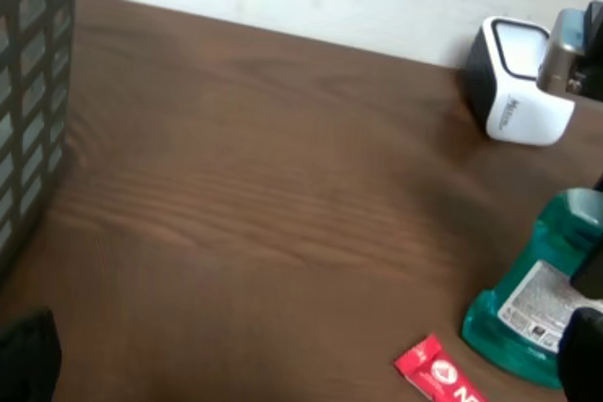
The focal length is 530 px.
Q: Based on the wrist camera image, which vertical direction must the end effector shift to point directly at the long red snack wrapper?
down
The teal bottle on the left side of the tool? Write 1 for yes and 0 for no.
0
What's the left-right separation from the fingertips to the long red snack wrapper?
right by 71 millimetres
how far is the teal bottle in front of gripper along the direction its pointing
157 millimetres
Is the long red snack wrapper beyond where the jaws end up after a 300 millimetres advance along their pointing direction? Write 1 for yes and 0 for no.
0
